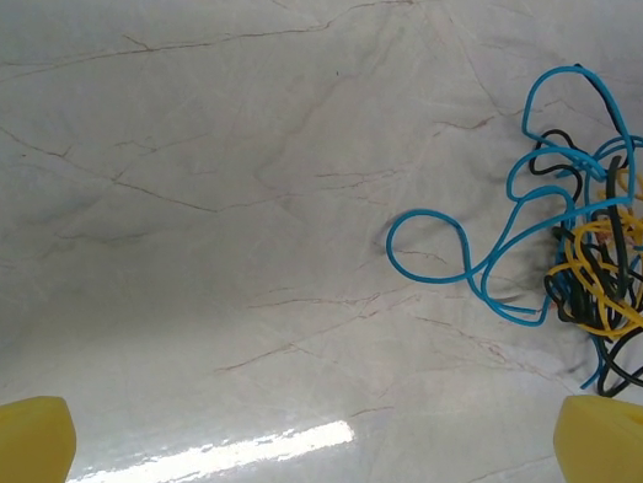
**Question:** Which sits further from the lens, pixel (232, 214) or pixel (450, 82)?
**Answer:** pixel (450, 82)

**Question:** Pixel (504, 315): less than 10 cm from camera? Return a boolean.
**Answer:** False

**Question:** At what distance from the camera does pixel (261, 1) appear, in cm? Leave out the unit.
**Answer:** 15.2

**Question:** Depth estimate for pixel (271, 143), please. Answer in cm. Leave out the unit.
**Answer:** 15.5

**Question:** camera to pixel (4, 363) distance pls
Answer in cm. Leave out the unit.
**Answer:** 12.5

